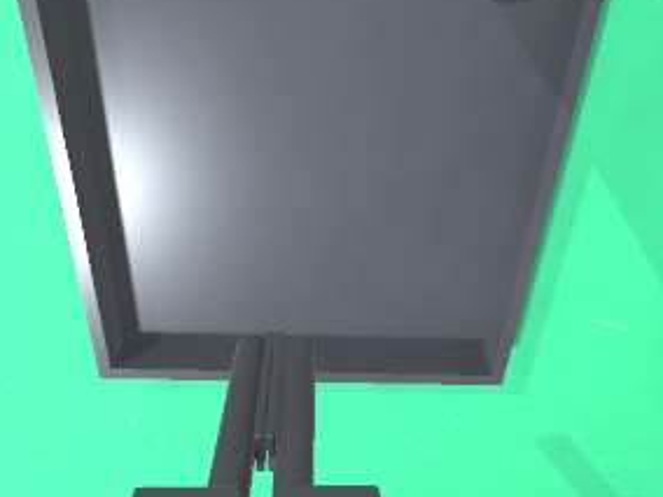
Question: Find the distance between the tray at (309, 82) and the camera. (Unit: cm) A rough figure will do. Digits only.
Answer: 26

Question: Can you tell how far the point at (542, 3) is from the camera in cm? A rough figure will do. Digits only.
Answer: 25

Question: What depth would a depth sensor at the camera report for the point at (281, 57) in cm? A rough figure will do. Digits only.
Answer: 26

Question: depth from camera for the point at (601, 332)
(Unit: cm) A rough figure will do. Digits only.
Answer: 34

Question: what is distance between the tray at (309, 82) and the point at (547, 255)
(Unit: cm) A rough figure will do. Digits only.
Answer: 16

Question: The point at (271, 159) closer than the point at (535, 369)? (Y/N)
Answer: Y

